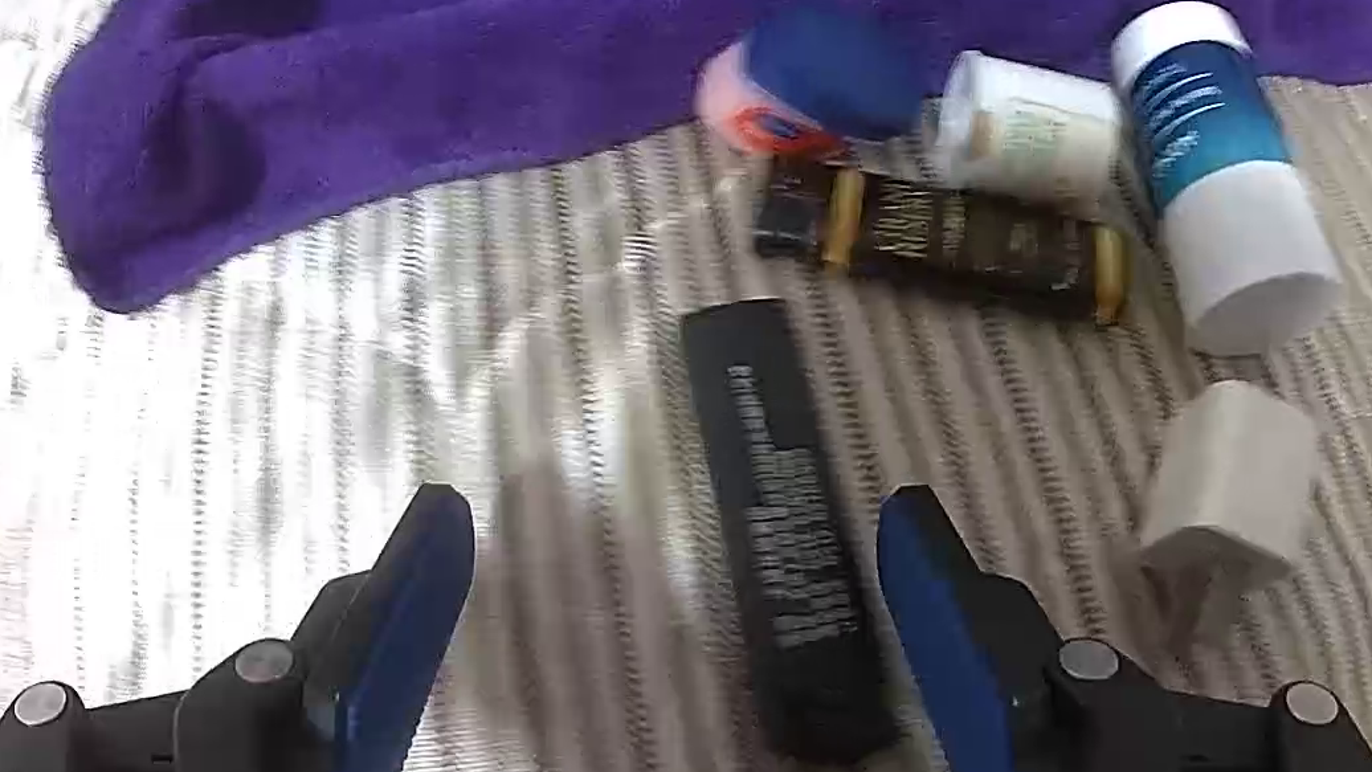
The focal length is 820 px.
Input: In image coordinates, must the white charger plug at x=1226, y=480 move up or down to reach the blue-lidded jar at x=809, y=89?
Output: up
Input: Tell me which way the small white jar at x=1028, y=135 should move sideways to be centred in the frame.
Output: left
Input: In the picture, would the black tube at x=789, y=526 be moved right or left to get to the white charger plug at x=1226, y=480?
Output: right
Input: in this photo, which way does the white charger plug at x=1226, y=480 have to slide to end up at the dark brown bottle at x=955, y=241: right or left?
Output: left
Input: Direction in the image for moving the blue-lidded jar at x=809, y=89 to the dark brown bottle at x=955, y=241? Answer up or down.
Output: down
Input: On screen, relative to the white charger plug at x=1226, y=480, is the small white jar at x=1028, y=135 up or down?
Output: up
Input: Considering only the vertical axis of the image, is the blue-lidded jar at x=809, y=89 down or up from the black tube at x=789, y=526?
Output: up
